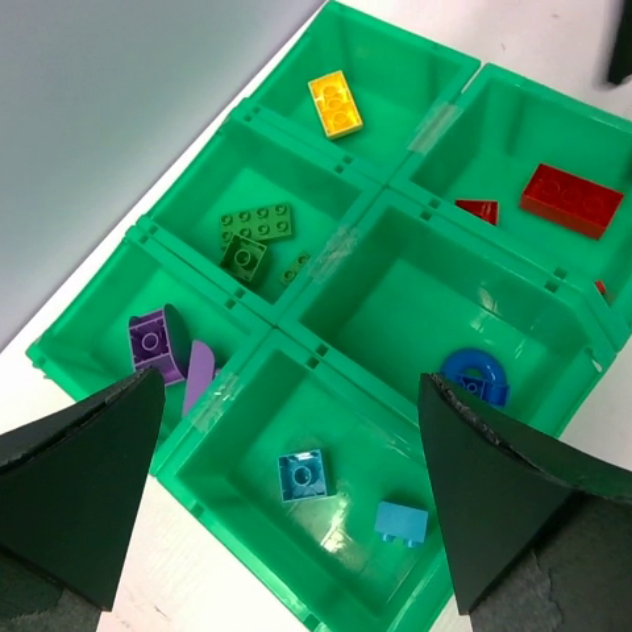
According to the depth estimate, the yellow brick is 18 inches from the camera.
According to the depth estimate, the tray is 16 inches from the camera.
